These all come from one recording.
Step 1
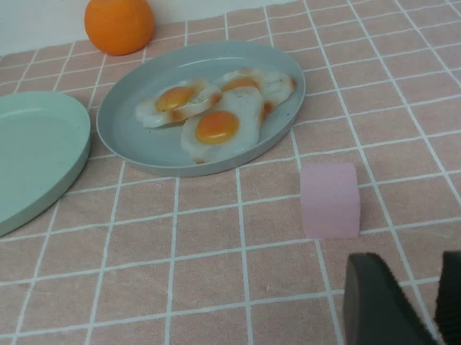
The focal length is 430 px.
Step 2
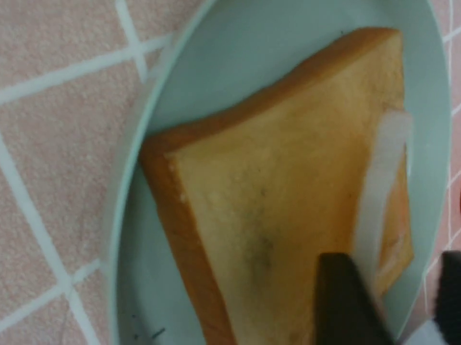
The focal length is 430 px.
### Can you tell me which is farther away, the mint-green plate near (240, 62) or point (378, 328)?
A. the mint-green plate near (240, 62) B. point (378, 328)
A

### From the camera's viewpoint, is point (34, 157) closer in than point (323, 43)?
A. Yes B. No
A

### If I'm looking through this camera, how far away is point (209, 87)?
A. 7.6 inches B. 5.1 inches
B

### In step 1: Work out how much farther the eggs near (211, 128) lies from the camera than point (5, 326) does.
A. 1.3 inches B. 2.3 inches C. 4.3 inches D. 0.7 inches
C

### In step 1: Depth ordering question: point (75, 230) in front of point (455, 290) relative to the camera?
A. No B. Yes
A

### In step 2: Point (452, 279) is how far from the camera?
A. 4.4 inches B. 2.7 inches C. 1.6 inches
A

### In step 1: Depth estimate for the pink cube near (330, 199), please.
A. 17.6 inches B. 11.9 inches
B

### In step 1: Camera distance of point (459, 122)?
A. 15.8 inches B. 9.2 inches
A

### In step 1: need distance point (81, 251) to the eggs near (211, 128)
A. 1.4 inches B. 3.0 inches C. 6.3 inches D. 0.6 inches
C

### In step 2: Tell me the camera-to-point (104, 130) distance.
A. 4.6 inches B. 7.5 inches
A

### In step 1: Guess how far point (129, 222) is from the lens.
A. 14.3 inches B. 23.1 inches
A

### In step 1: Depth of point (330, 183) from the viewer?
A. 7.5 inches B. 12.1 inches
B

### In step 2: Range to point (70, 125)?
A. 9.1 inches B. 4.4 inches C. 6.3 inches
B

